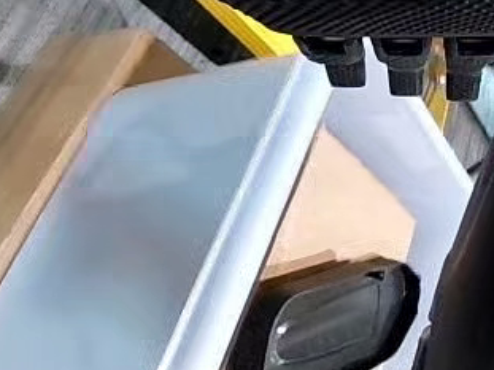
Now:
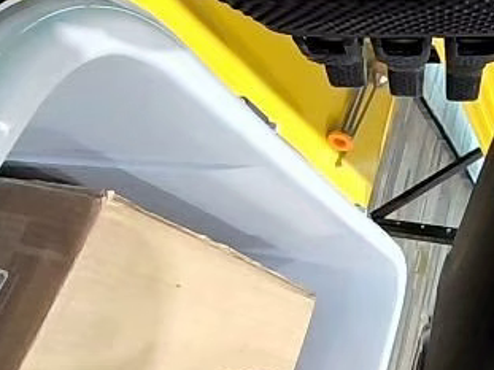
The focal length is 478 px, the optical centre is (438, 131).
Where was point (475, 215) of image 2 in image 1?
on the gripper
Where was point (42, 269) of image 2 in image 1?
hidden
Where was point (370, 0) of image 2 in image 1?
on the gripper
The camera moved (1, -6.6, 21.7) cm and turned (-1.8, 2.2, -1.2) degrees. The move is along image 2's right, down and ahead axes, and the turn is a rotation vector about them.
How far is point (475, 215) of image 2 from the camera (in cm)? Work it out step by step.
Match in image 1: it moves with the camera, so can't triangulate
Depth by eye ≈ 7.1 cm
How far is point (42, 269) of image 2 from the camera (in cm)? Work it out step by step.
Match in image 1: hidden, so can't triangulate
Depth by eye ≈ 24.2 cm
